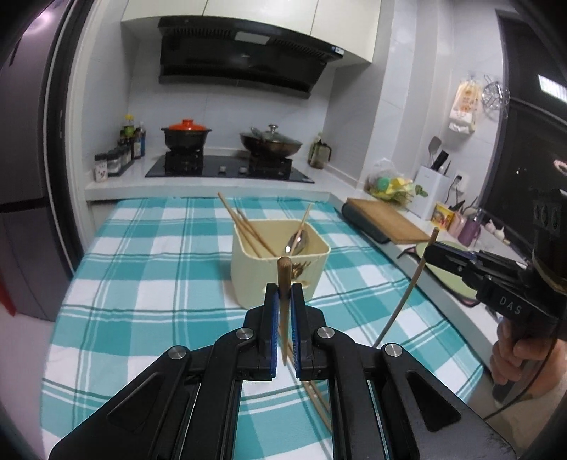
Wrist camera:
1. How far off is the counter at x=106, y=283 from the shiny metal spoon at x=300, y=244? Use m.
0.409 metres
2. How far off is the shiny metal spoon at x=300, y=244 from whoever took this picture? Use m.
0.450 metres
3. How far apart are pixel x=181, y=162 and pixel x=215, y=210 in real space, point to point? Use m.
0.370 metres
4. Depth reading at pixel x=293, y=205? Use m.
0.798 metres
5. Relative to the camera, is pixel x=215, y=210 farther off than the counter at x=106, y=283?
yes
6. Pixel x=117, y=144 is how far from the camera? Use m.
0.770 metres
